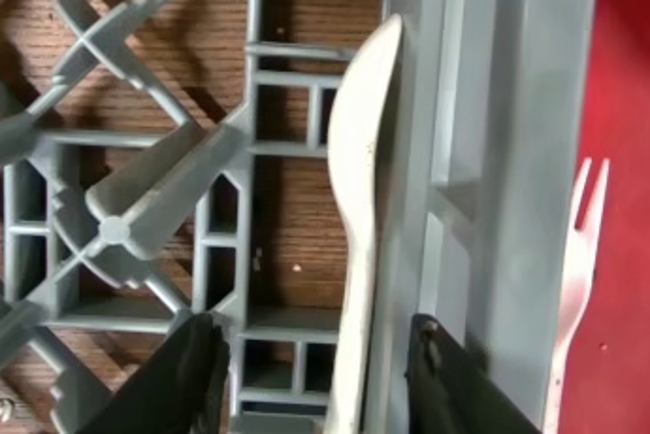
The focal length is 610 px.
From the wrist camera view, is the white plastic utensil at <377, 80> on the gripper's left side? No.
How much farther forward along the gripper's axis is the white plastic utensil at <377, 80> than the fingertips (cm)? Round it. 5 cm.
